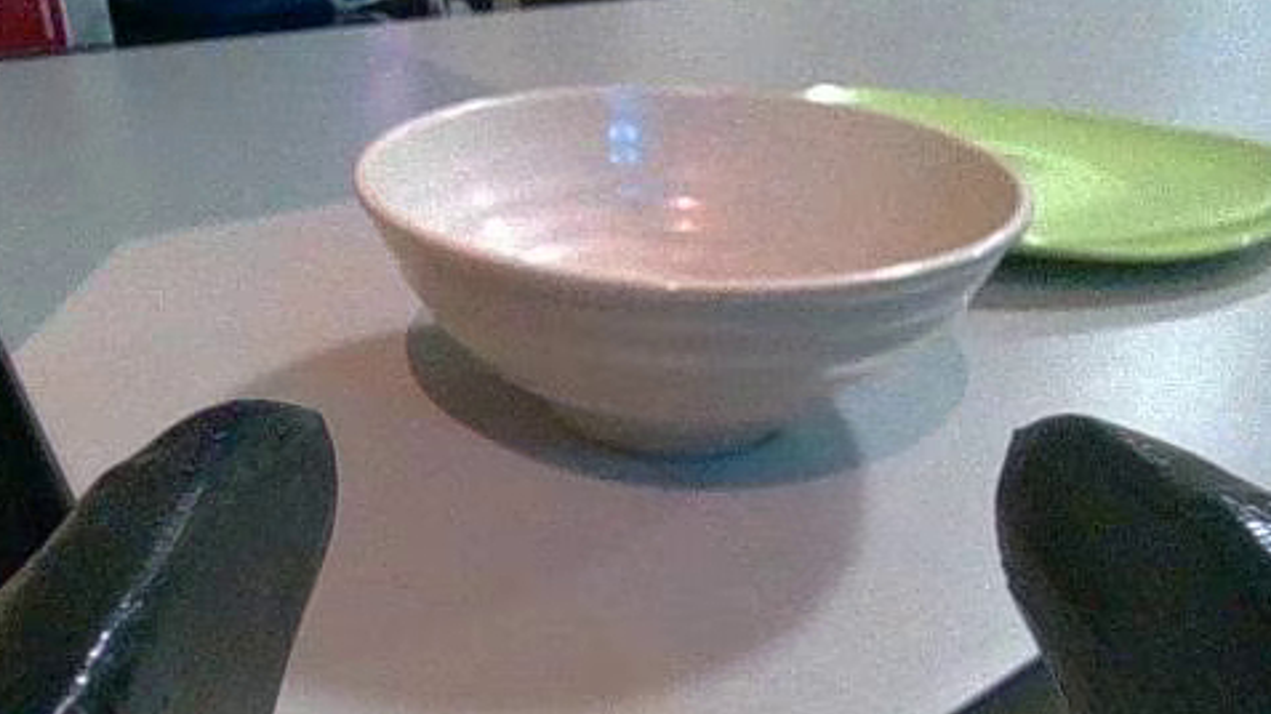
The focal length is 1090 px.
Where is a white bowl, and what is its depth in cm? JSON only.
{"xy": [563, 206], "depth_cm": 32.6}
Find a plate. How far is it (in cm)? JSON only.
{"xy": [1125, 193], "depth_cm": 46.2}
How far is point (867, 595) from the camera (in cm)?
22.8
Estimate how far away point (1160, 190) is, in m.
0.46
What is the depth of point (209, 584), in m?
0.07
